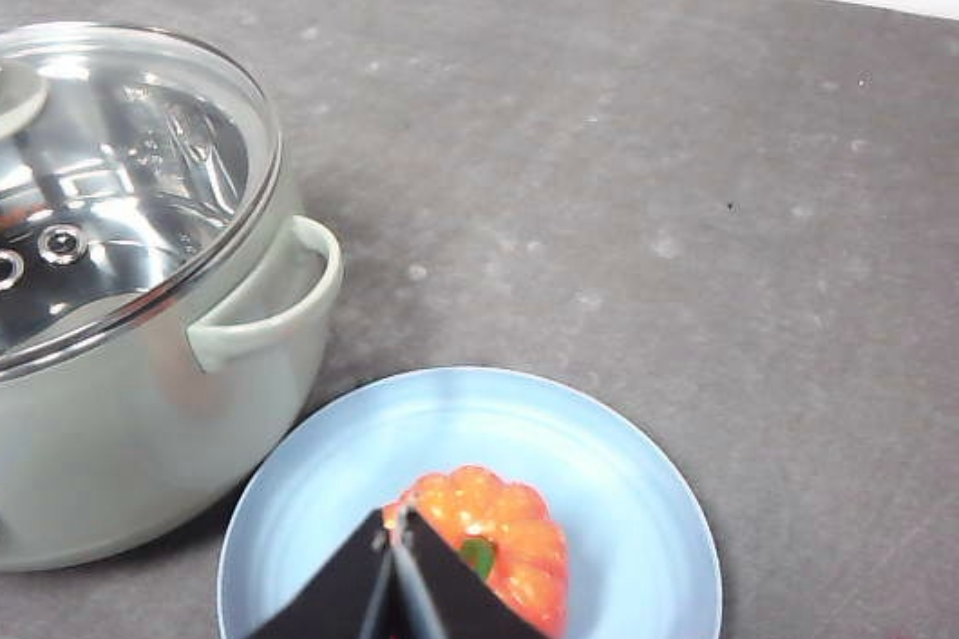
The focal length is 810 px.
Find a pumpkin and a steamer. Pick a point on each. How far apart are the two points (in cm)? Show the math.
Pumpkin: at (511, 540), depth ~ 29.9 cm
Steamer: at (75, 411), depth ~ 28.2 cm
Difference in the image plane ~ 16.0 cm
Depth difference = 29.9 - 28.2 = 1.7 cm
Distance = sqrt(difference in the image plane**2 + depth difference**2) = sqrt(16.0**2 + 1.7**2) = 16.1 cm
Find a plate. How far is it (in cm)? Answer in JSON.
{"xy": [634, 520], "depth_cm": 35.7}
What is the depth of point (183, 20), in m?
0.710
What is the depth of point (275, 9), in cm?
71.2
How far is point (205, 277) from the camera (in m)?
0.294
